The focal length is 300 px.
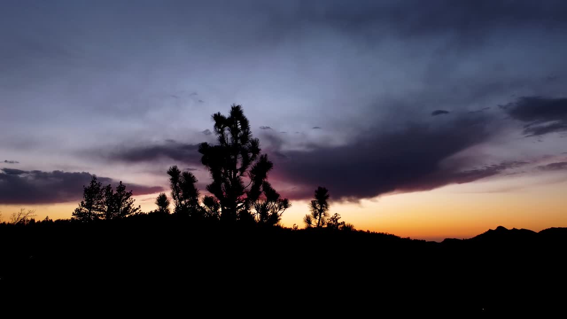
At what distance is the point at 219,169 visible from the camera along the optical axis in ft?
77.7

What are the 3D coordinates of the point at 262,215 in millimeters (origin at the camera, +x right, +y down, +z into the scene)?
(-1604, 4362, 23625)

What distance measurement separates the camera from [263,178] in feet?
78.1

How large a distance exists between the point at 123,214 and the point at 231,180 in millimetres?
27459

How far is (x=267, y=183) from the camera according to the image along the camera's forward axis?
78.9ft

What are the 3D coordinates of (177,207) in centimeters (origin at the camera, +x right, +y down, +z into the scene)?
(-903, 409, 2584)

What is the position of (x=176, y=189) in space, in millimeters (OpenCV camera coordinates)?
(-9347, 2613, 26516)

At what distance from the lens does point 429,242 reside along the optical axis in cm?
2070

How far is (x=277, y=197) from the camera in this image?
24.0 metres

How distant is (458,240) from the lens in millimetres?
18109

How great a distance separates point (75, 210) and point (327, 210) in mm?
36586

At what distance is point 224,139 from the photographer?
2444cm

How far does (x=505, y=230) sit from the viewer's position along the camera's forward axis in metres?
16.8

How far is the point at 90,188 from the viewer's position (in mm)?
43438

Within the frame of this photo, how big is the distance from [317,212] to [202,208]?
11637 millimetres

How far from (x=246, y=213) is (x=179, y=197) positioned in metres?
6.94

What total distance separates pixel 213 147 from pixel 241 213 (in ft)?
18.2
